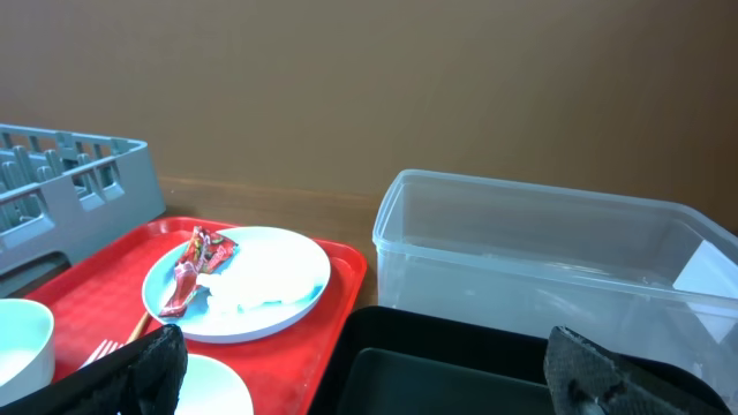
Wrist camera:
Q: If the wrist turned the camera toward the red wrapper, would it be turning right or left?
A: Left.
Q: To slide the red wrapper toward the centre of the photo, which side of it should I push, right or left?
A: Left.
